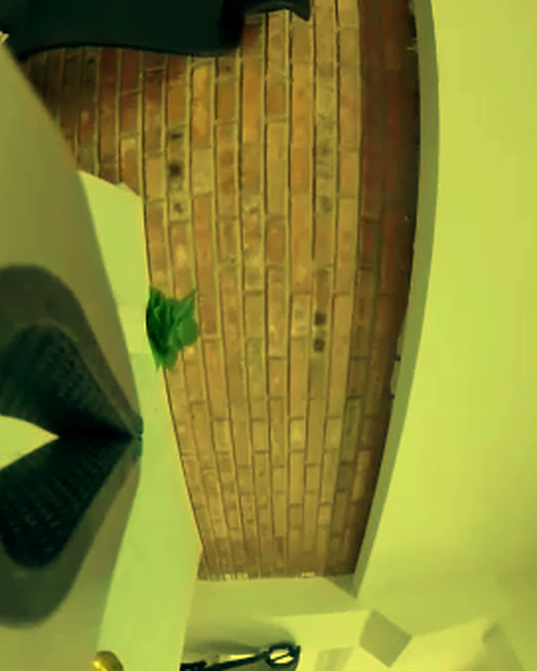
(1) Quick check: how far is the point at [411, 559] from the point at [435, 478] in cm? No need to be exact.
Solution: 42
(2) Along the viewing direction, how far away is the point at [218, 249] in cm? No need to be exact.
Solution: 77
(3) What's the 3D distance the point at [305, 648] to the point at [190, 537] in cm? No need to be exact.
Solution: 88
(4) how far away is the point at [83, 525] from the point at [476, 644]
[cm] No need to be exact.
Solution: 195
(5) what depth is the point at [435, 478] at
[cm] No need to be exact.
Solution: 76
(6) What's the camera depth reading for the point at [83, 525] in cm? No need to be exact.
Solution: 6
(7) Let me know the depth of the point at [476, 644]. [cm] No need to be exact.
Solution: 75
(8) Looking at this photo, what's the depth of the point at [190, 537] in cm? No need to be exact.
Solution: 85
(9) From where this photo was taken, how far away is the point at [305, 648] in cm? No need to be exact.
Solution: 88
